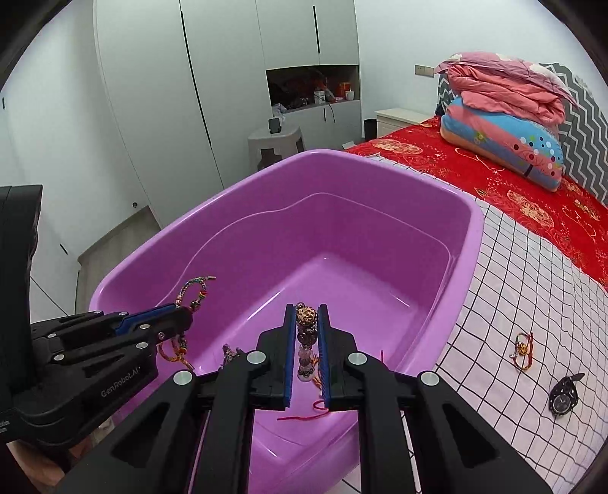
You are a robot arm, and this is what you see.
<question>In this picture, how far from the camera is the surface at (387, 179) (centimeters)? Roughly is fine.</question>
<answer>26</answer>
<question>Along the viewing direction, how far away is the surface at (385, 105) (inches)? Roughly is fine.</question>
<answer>68</answer>
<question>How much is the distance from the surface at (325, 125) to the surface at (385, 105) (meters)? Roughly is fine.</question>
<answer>0.63</answer>
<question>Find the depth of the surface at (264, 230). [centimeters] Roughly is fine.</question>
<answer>31</answer>
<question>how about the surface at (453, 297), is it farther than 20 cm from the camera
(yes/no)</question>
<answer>No</answer>
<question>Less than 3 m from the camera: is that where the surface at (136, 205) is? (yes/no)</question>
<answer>Yes</answer>
